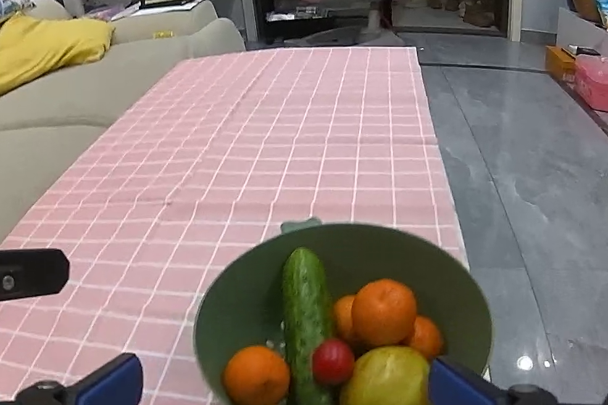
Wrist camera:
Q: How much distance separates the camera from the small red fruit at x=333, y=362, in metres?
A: 0.287 metres
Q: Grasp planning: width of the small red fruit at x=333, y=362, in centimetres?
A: 2.7 centimetres
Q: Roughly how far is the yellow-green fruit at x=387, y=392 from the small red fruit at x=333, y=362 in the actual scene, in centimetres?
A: 4.0 centimetres
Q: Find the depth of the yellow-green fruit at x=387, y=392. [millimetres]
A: 268 millimetres
